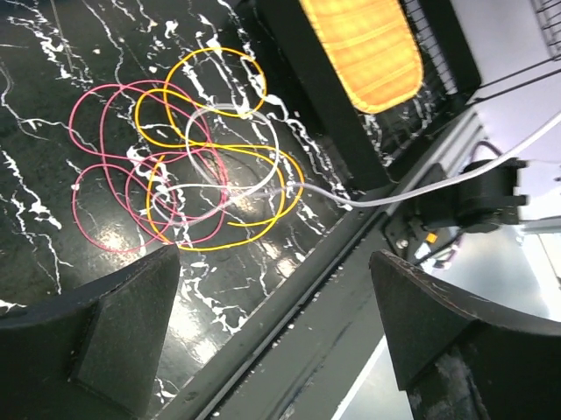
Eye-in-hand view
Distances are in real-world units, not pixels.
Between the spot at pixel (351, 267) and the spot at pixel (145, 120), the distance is thirty centimetres.
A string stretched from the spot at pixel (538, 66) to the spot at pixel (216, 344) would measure sixty-nine centimetres.
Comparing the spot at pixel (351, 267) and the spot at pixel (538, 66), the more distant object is the spot at pixel (538, 66).
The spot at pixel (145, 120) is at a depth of thirty-two centimetres.
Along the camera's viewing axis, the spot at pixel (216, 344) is thirty-three centimetres out.
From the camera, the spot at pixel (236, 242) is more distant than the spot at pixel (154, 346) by twenty-four centimetres.
